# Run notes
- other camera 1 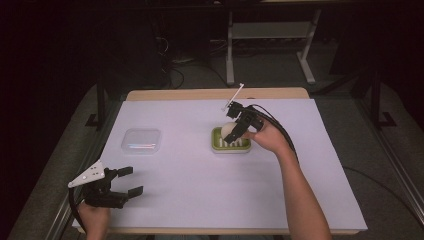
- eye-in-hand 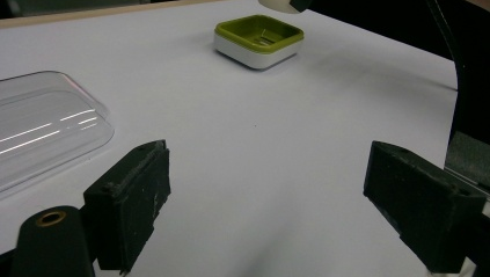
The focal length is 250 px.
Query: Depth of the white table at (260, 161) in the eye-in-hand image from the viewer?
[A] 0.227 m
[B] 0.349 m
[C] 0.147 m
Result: [A]
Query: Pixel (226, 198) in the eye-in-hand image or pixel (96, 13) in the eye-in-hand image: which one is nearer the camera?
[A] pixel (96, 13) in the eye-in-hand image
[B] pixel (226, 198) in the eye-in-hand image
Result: [B]
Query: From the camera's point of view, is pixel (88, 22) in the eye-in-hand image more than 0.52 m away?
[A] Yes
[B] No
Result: [B]
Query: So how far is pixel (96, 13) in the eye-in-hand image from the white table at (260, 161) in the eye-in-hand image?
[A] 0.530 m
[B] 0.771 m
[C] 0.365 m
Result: [C]
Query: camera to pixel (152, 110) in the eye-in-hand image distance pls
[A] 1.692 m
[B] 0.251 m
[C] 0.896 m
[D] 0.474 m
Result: [B]
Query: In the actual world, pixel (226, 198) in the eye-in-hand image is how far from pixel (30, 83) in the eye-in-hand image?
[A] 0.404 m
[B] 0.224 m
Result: [B]
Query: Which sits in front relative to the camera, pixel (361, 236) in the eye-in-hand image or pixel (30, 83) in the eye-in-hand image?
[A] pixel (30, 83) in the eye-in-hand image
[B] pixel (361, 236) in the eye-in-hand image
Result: [B]
